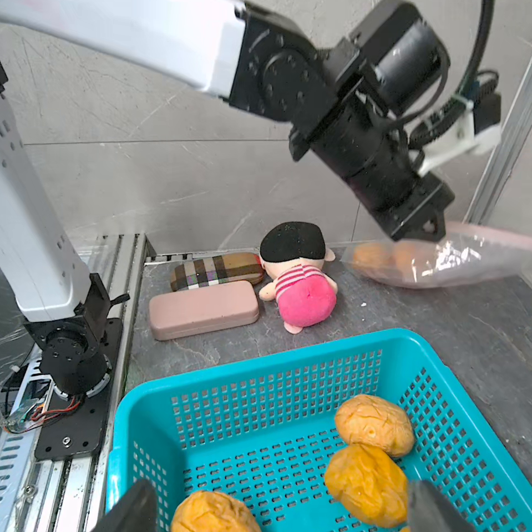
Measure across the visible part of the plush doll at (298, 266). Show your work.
Real size ~ 17.7 cm
Edges: (298, 222), (298, 332)
Size in the image = 332 - 222 = 110 px
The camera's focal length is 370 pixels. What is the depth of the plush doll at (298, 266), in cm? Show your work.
Depth = focal length * real size / size in the image = 370 * 17.7 / 110 = 59.5 cm
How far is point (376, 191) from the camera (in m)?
0.34
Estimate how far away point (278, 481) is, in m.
0.42
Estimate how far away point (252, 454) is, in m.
0.44
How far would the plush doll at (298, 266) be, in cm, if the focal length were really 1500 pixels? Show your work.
Depth = focal length * real size / size in the image = 1500 * 17.7 / 110 = 241.4 cm
